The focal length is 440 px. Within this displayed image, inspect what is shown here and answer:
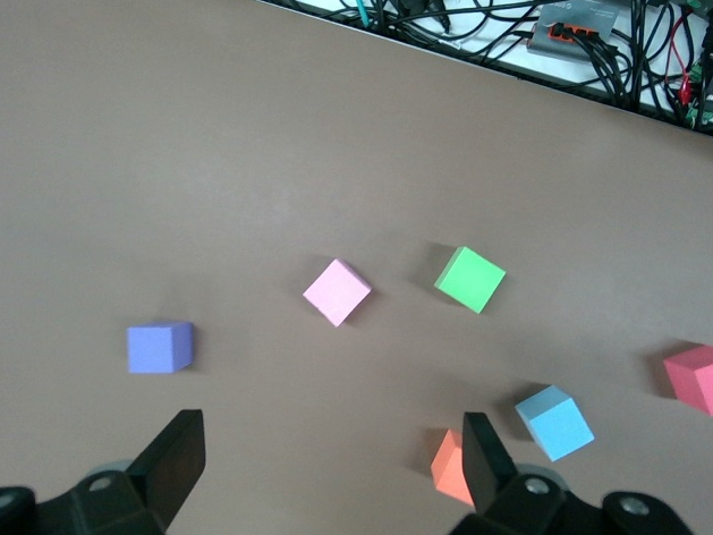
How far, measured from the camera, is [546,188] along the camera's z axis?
0.596 metres

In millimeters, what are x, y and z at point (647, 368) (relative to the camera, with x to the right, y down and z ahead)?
(398, 139, 590)

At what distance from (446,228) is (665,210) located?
29.6cm

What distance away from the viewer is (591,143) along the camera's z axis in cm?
59.1

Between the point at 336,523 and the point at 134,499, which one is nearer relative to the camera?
the point at 134,499

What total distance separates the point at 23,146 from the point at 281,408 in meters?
0.539

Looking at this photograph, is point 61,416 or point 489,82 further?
point 61,416

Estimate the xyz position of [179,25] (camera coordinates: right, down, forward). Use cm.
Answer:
(-25.3, -34.6, 62.8)

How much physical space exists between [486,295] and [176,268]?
0.432 meters

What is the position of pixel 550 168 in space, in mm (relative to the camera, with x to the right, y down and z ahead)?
(264, -135, 595)

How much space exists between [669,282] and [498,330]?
0.239 m

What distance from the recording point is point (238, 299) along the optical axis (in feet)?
2.061

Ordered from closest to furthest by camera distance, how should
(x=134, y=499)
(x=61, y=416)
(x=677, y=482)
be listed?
(x=134, y=499) < (x=677, y=482) < (x=61, y=416)

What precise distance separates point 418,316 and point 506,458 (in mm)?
494

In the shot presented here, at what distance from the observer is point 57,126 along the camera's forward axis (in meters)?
0.642

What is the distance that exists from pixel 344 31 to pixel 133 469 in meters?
0.629

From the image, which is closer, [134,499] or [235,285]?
[134,499]

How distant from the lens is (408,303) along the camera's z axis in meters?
0.611

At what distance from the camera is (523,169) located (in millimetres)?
598

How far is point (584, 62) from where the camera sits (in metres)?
0.590

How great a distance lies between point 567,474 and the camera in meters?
0.599

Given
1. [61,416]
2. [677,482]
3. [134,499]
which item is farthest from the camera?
[61,416]

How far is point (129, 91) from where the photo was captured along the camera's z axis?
63.4 centimetres
